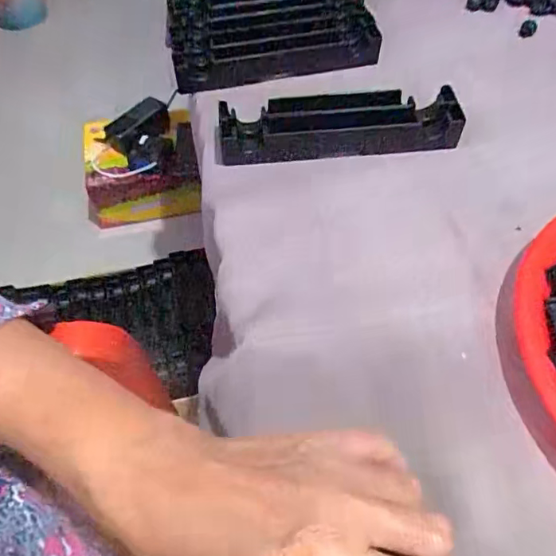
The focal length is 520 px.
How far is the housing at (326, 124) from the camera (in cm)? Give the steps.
Edges: (217, 135), (465, 118)
Real size ≈ 21.0 cm
Apparent size = √((465 - 217)² + (135 - 118)²) = 249 px
Distance = focal length · real size / apparent size = 520 · 21.0 / 249 = 43.9 cm
